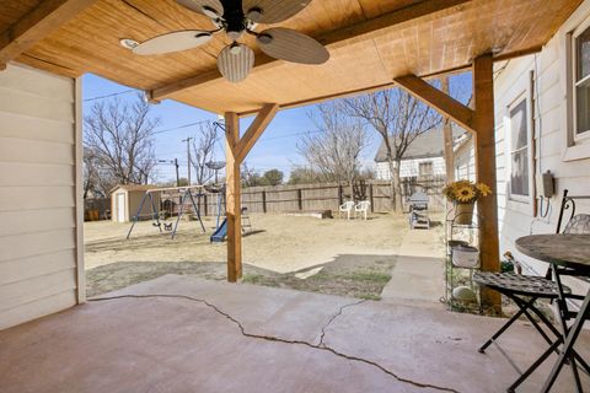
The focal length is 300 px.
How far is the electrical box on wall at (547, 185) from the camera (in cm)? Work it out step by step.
Edge pixels: (547, 170), (546, 197)
Real size: about 21.4 cm
Size in the image = sqrt((547 - 546)^2 + (197 - 170)^2) = 27 px
Depth = focal length * real size / size in the image = 300 * 21.4 / 27 = 237.8 cm
